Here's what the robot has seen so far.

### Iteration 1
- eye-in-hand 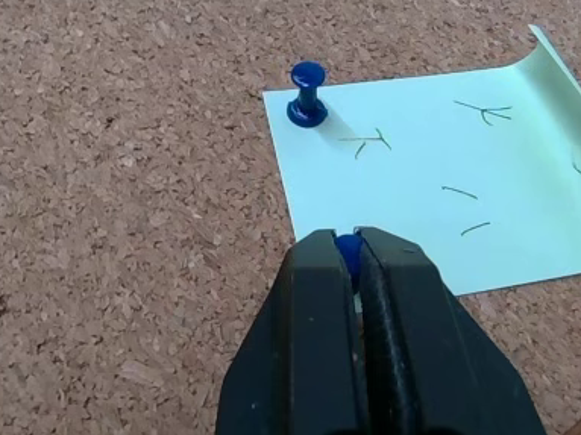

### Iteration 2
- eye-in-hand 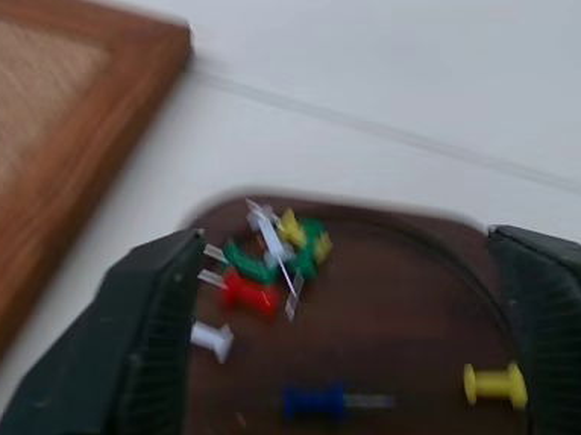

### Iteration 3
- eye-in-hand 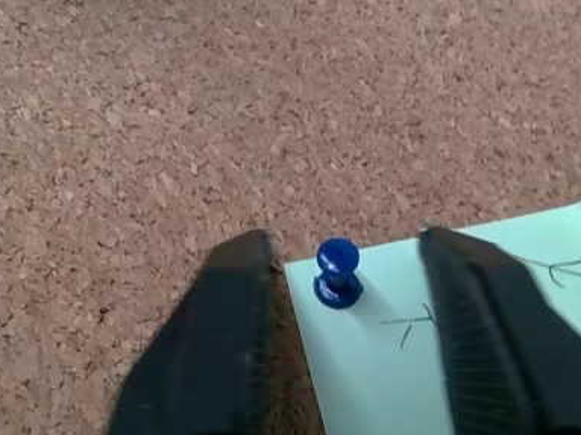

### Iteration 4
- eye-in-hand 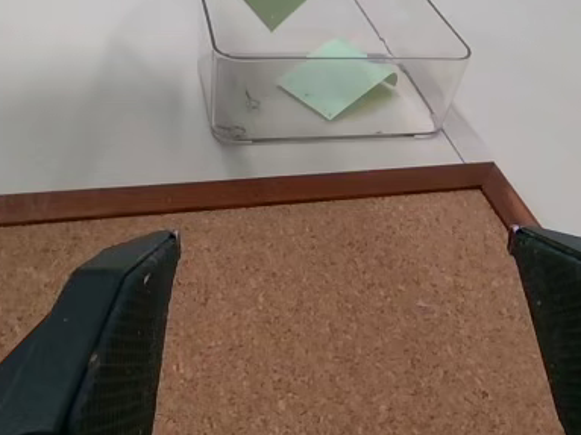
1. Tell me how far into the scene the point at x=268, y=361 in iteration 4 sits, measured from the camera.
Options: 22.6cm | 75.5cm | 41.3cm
22.6cm
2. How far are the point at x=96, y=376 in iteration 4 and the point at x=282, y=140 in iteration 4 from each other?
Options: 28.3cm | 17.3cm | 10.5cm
28.3cm
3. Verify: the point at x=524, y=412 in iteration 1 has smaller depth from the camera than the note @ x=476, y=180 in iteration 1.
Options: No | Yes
Yes
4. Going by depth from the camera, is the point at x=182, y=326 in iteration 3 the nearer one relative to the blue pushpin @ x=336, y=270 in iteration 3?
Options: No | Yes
Yes
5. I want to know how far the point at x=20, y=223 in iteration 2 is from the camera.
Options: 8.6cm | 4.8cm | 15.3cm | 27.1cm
15.3cm
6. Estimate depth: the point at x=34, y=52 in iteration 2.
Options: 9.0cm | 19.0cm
19.0cm
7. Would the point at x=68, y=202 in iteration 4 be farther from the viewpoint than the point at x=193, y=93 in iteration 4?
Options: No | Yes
No
